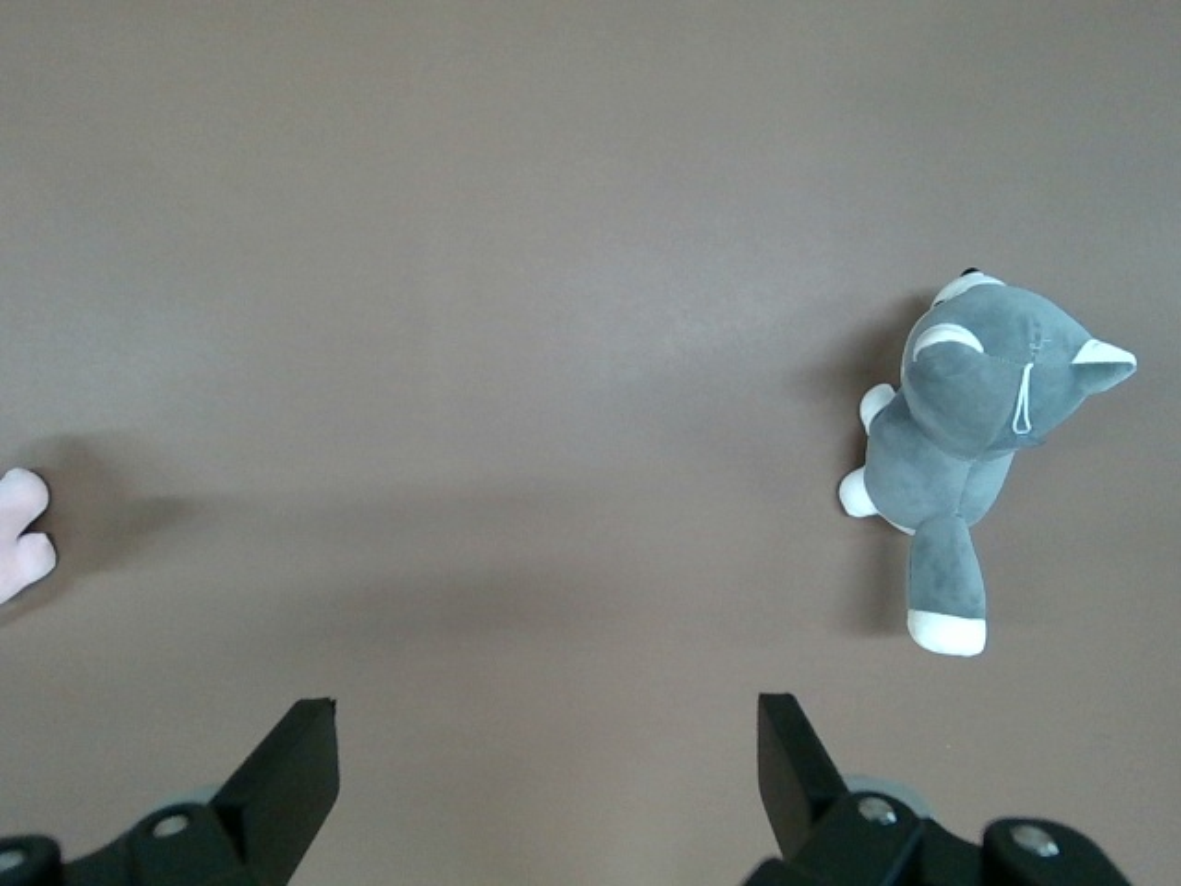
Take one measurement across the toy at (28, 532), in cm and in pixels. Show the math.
Real size: about 9.2 cm
Edge pixels: (28, 471), (28, 584)
Apparent size = 584 - 471 = 113 px
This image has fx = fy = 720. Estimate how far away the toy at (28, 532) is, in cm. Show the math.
Depth = focal length * real size / apparent size = 720 * 9.2 / 113 = 58.6 cm
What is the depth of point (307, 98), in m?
0.576
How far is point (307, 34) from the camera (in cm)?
57.3
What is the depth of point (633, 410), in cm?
59.9
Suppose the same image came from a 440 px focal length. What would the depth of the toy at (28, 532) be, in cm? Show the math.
Depth = focal length * real size / apparent size = 440 * 9.2 / 113 = 35.8 cm
